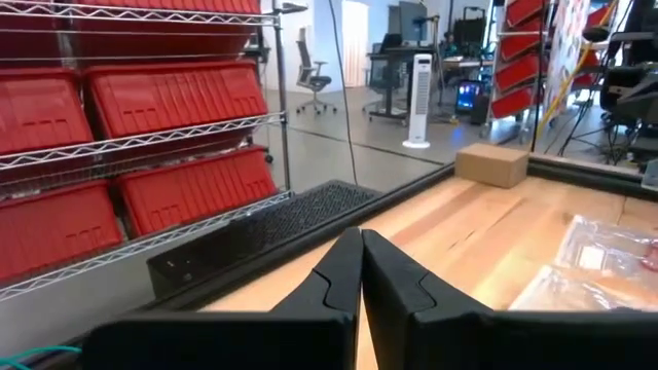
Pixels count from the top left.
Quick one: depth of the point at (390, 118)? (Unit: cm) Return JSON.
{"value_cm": 496.1}
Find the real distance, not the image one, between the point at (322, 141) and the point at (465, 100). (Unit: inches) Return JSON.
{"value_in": 83.2}
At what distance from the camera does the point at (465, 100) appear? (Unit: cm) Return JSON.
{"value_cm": 456.7}
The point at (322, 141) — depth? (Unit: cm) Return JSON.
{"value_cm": 406.7}
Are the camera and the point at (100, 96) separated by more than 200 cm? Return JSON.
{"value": false}
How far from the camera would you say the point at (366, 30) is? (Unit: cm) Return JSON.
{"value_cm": 485.7}
